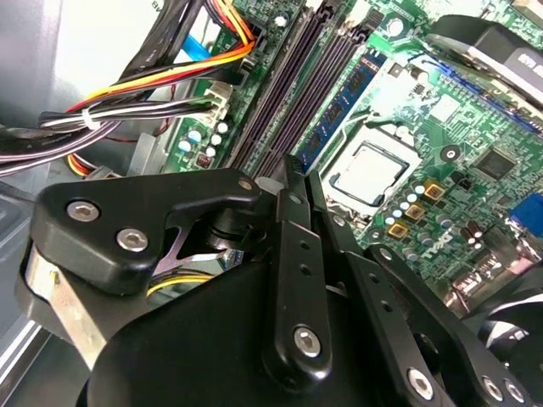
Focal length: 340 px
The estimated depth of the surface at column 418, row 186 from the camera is 215 mm.
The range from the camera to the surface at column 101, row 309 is 68 mm.
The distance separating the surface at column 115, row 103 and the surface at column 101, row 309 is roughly 110 mm.
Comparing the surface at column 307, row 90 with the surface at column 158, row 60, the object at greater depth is the surface at column 307, row 90.
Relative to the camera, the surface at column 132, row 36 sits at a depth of 198 mm.
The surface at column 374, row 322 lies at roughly 78 mm from the camera.
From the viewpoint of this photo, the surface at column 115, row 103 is 149 mm away.
